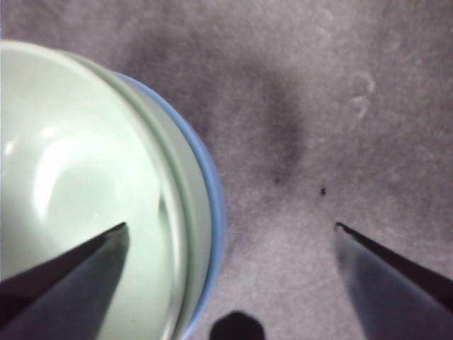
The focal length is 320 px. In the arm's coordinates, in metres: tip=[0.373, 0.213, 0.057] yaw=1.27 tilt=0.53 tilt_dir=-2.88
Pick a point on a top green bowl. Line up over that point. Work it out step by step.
Top green bowl: pixel (78, 162)
Where the gripper would land: (231, 230)
Gap right in the picture ≈ -0.088 m
Gap up in the picture ≈ 0.031 m
Picture right, in the arm's axes = (cos(yaw), sin(yaw)) = (cos(1.27), sin(1.27)) = (0.296, 0.955)
Picture up, in the arm's axes = (-sin(yaw), cos(yaw)) = (-0.955, 0.296)
Move = gap right × picture right + gap up × picture up = -0.088 × (0.296, 0.955) + 0.031 × (-0.955, 0.296) = (-0.056, -0.075) m
Goal = tip + move = (0.373, 0.213) + (-0.056, -0.075) = (0.317, 0.138) m
Length of the move = √((-0.056)² + (-0.075)²) = 0.094 m
Already lined up (within 0.02 m)? 0.094 ≥ 0.02, so no
